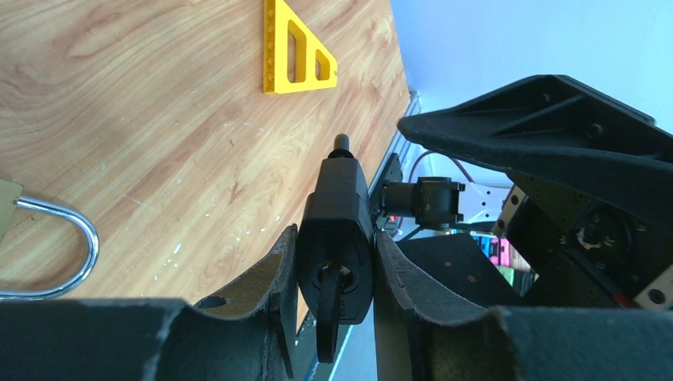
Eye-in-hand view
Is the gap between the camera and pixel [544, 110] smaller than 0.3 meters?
yes
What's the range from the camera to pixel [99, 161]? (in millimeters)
roughly 221 millimeters
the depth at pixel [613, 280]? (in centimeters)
roughly 15.7 centimeters
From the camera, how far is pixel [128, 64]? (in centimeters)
roughly 23.4 centimeters
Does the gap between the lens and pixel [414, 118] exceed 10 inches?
no
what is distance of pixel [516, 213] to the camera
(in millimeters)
roughly 203 millimeters
